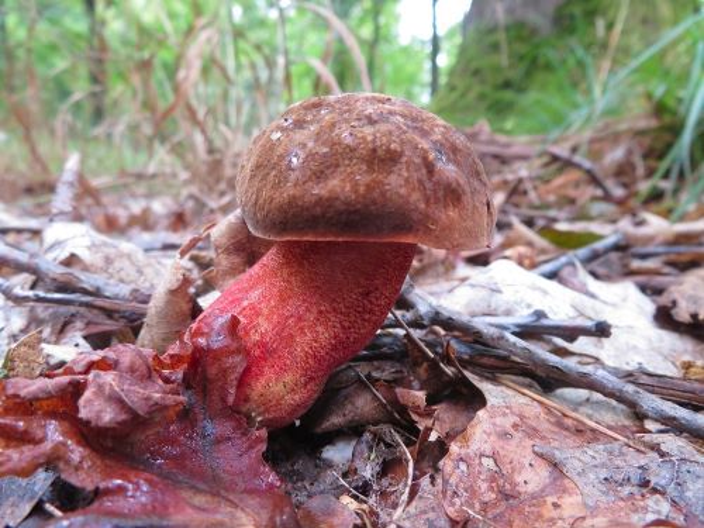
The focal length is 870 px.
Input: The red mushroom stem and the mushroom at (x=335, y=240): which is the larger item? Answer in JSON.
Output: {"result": "mushroom"}
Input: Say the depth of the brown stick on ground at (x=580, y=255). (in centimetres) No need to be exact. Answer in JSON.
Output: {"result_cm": 38}
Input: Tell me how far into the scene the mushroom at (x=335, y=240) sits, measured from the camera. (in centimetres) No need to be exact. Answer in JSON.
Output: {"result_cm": 20}
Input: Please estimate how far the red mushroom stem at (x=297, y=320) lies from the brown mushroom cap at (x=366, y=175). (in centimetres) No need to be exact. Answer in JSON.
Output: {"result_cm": 5}
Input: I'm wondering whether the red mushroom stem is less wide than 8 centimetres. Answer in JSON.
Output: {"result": true}
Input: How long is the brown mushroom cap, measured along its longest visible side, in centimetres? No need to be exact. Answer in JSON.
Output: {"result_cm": 6}
